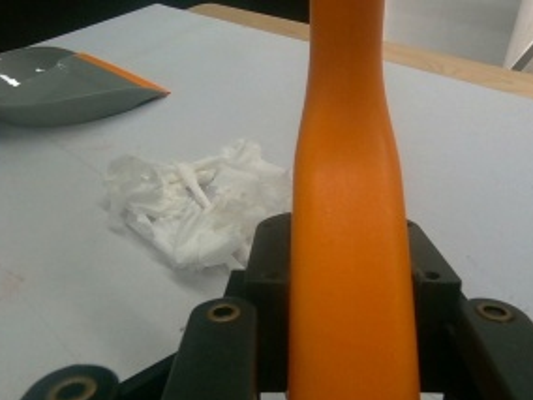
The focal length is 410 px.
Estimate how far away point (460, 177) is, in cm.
29.2
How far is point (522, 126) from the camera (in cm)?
33.5
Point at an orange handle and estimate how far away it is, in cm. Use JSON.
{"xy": [355, 385], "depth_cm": 6.5}
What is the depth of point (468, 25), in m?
1.59
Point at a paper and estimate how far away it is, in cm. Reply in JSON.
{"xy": [194, 205], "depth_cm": 24.4}
